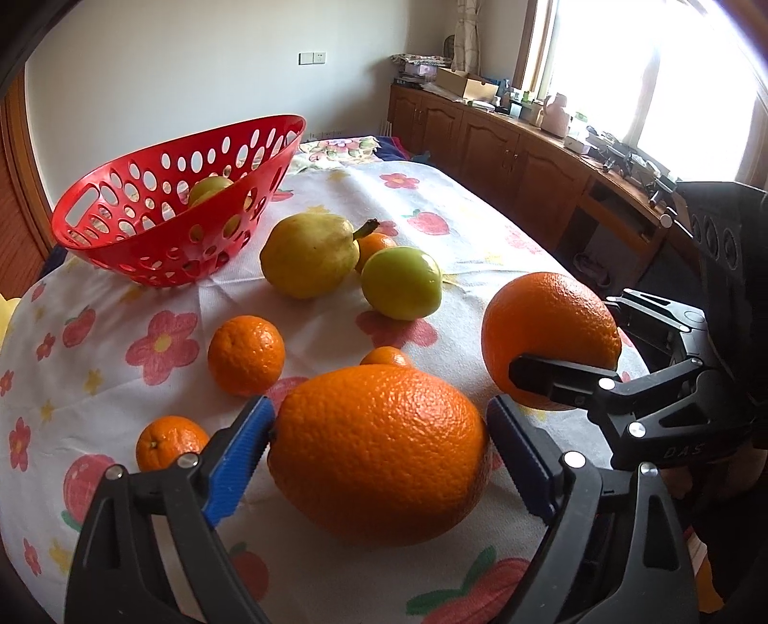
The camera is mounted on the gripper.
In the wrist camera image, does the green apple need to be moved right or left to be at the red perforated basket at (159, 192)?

left

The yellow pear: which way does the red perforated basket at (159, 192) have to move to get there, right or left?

right

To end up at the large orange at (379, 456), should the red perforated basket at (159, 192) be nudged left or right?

right

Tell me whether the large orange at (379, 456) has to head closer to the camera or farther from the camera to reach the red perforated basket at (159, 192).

farther

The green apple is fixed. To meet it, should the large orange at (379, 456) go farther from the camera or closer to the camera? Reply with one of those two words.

farther

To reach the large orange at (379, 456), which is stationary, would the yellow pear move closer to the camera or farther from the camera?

closer

